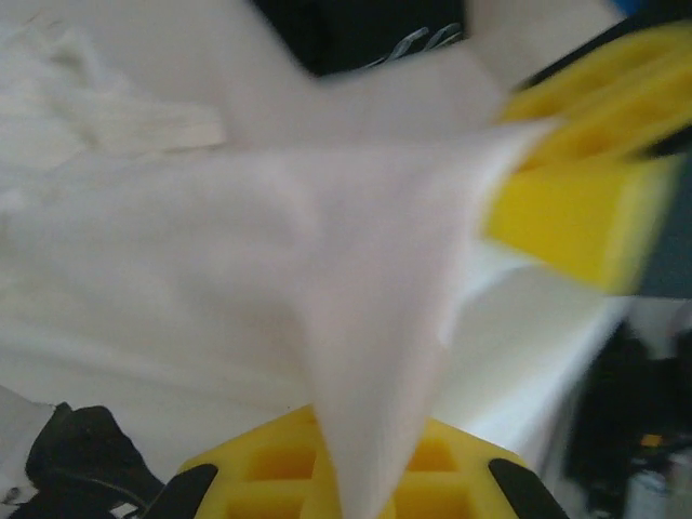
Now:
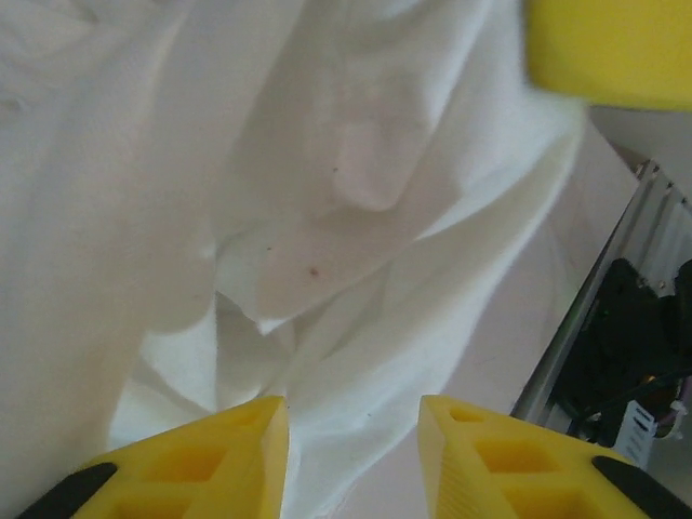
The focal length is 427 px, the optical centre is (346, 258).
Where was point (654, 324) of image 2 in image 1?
[656, 391]
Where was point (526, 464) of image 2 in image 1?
on the gripper
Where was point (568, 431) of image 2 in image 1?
[581, 507]
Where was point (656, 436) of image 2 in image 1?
[661, 495]
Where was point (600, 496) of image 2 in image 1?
on the gripper
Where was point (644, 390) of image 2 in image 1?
[649, 461]
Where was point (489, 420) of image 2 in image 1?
on the gripper
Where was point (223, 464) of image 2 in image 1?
on the gripper
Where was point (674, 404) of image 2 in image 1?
[673, 458]
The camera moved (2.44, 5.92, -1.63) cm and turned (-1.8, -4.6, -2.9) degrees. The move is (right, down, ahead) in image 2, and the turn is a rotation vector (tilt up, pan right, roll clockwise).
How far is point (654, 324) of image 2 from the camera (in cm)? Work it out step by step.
Same point in image 1: (656, 391)
Lens distortion: small
Corrected for the turn = (656, 391) rotated by (1.8, 4.6, 2.9) degrees = (701, 402)
Shift in y = 402 - 324 = 78 px
Pixels from centre = 402 - 258 = 144 px
Depth = (focal length * move down - pixels from centre * move ahead) / shift = (427 * 5.92 - 144 * (-1.63)) / 78 = (2527.84 - (-234.72)) / 78 = 2762.56 / 78 = 35.4 cm
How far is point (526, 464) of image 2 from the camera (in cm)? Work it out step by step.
Same point in image 1: it moves with the camera, so can't triangulate
Depth by eye ~ 7.2 cm
